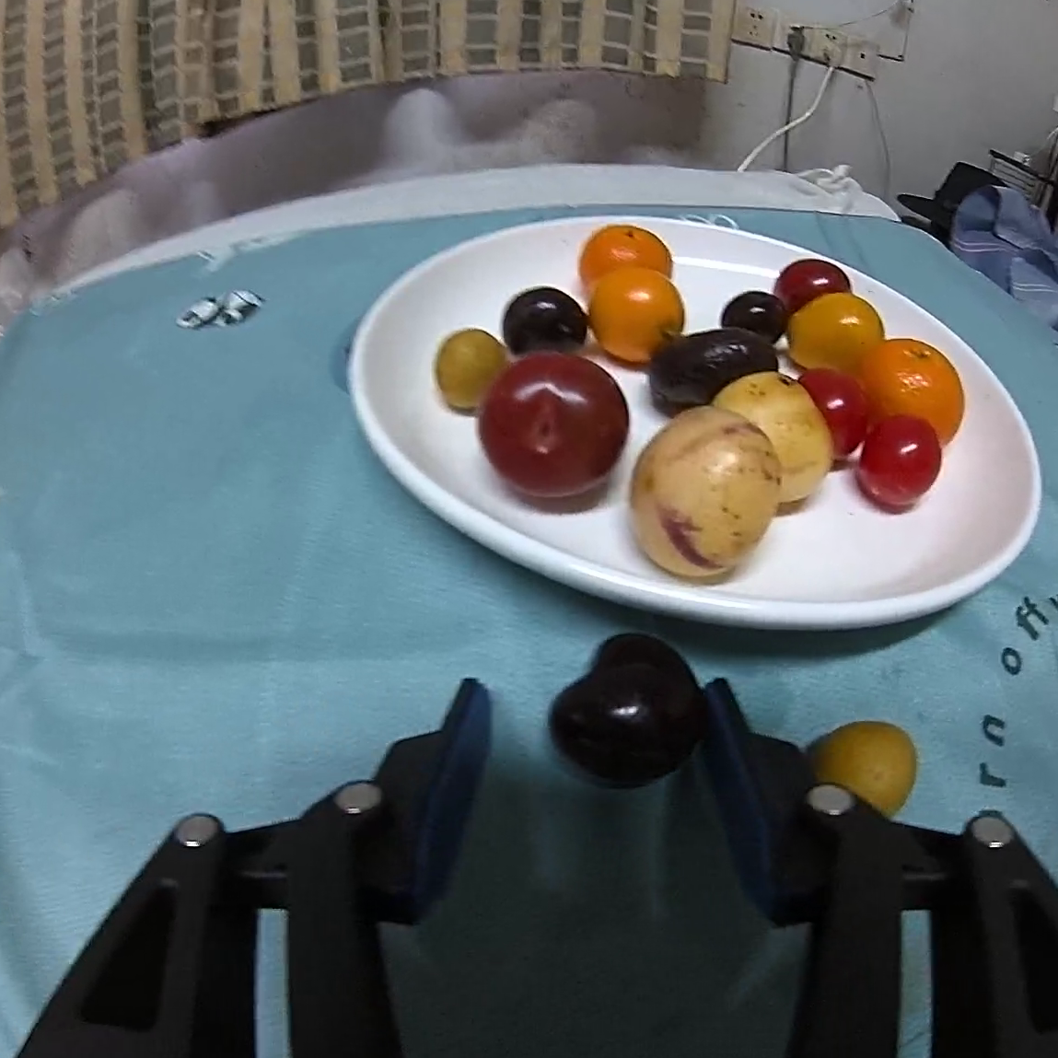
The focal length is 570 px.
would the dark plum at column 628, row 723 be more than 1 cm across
yes
